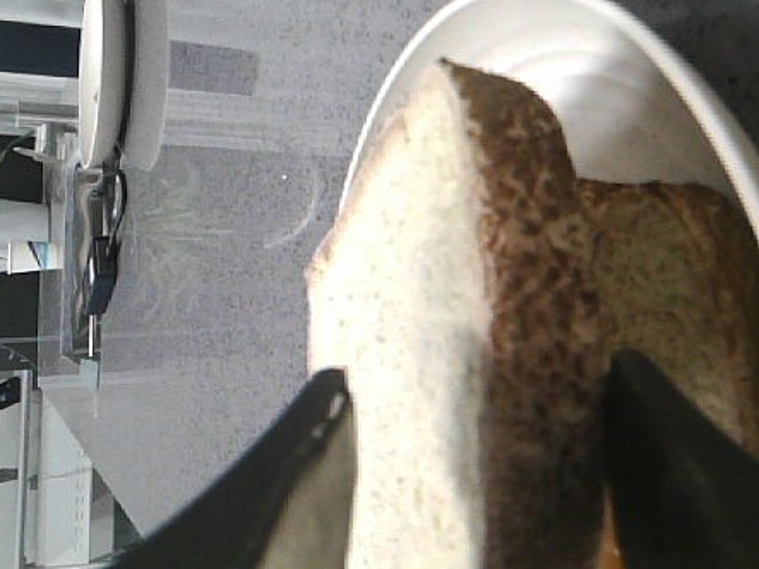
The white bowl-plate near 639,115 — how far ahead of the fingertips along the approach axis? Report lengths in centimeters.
6.9cm
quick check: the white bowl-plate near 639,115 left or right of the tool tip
right
